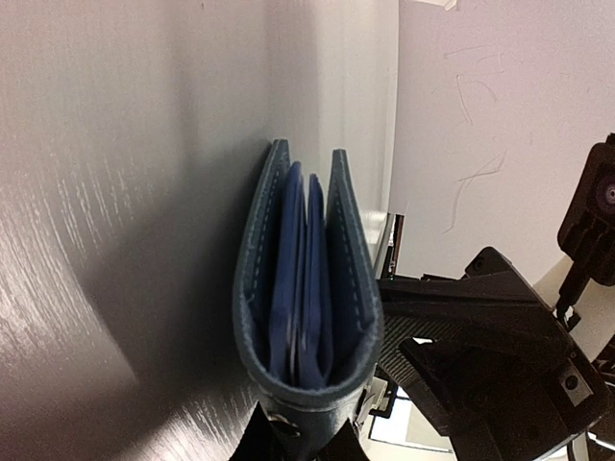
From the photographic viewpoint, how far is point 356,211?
69 mm

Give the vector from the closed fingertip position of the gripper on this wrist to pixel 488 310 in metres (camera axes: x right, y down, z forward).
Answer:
(0.065, -0.023, 0.004)

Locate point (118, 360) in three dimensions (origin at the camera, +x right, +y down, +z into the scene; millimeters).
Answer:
(-31, 24, 48)

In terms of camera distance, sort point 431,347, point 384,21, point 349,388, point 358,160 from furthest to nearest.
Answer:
point 384,21 → point 358,160 → point 431,347 → point 349,388

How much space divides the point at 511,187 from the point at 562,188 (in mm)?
119

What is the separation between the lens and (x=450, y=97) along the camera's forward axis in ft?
1.75

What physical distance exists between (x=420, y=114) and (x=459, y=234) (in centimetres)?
27.5

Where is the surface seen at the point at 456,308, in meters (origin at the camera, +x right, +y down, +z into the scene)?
(0.053, 0.028, 0.098)

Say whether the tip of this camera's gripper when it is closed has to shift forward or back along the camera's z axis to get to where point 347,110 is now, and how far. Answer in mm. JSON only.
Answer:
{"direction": "forward", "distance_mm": 85}

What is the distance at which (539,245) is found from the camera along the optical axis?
59.3 cm

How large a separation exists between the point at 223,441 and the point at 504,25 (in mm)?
667

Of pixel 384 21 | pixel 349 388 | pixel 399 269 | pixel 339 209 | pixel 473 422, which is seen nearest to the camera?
pixel 349 388

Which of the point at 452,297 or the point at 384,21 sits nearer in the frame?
the point at 452,297

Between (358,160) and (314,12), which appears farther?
(358,160)

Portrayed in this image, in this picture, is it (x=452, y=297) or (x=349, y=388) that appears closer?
(x=349, y=388)

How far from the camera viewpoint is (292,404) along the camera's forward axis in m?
0.04

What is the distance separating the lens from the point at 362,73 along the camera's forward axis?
0.21 meters

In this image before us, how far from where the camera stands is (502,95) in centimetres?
49.2

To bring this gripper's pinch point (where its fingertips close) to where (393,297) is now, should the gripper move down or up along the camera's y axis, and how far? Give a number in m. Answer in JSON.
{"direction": "up", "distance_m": 0.029}

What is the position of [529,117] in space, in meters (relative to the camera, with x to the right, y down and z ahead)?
(0.435, -0.201, 0.489)

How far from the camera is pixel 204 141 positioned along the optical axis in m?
0.07

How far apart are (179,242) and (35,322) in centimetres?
3.3

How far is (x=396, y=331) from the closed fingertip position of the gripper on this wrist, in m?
0.04

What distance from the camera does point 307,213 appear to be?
0.08 meters

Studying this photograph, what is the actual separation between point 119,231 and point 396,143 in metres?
0.63

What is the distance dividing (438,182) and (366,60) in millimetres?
467

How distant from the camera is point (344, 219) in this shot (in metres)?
0.07
